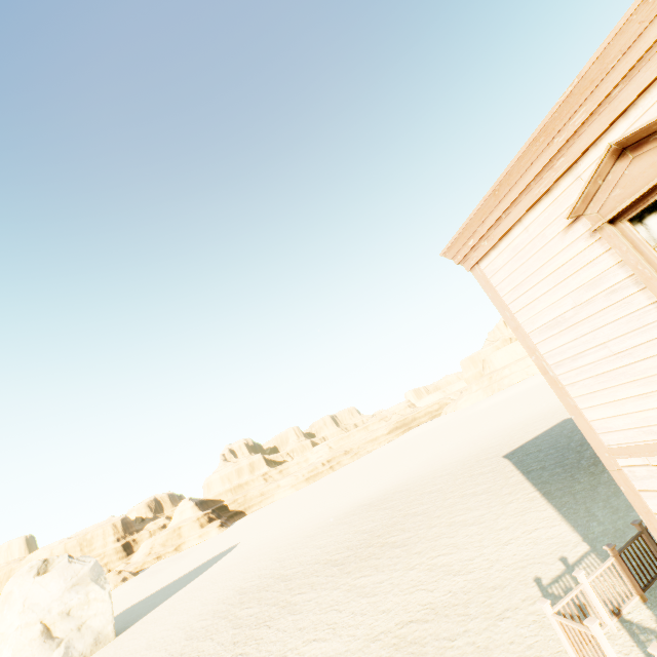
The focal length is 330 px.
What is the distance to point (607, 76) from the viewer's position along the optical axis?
2943 mm

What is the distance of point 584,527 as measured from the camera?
990 centimetres

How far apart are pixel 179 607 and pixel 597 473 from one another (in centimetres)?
2798

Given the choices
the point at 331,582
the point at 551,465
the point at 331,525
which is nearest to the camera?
the point at 331,582

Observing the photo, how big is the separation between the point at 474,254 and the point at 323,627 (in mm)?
13290

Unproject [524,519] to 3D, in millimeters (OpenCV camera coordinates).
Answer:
(7227, 7076, 12141)

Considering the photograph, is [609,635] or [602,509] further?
[602,509]

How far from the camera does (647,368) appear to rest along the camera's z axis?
136 inches

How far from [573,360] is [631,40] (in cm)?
319

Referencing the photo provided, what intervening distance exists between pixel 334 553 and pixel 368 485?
20.8 m

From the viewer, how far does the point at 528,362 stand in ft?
262

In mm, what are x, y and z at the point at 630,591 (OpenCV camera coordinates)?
(6320, 5504, 6867)

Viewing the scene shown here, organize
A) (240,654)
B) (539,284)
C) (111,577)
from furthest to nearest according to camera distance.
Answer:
(111,577)
(240,654)
(539,284)

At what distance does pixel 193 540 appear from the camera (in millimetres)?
65875

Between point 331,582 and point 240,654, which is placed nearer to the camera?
point 240,654

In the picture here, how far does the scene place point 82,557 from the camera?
26.1 meters

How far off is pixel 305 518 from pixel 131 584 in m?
32.8

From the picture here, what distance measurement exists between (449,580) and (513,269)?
1081 cm

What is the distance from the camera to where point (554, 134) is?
3.44 m

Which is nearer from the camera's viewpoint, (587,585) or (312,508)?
(587,585)

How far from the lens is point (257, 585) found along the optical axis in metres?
19.9

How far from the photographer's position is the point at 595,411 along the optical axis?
4.09 metres

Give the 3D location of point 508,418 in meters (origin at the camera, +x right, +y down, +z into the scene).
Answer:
(20.82, 10.38, 37.97)
